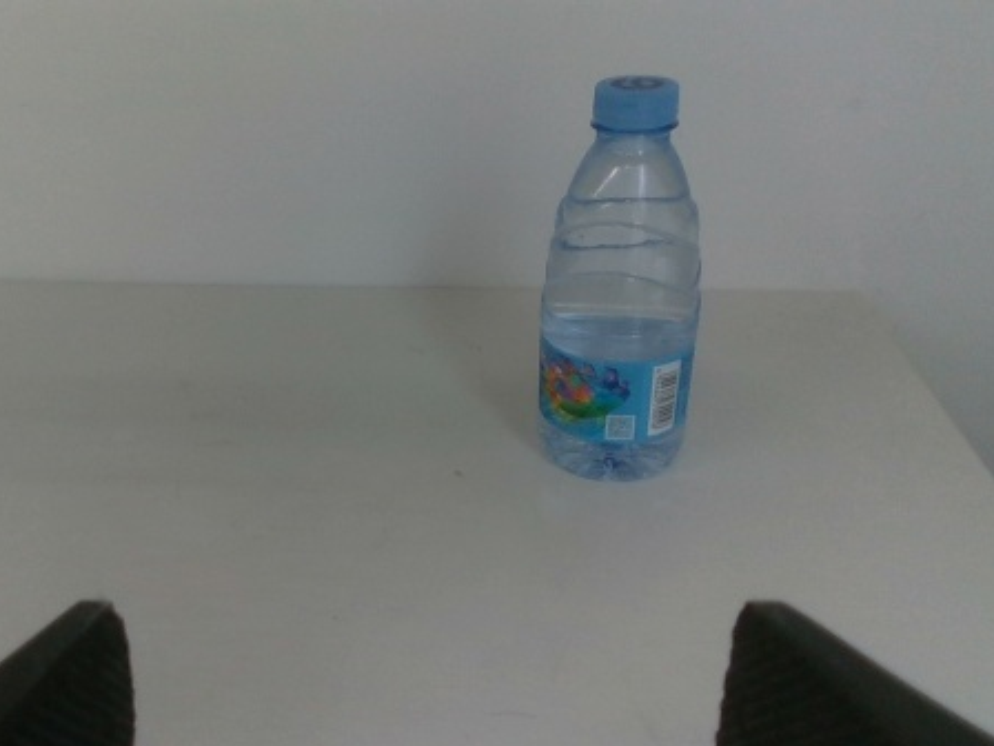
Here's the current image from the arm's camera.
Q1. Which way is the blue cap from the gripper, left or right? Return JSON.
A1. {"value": "right"}

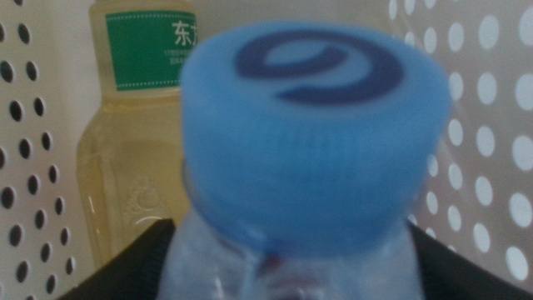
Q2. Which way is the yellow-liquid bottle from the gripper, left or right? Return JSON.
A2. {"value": "left"}

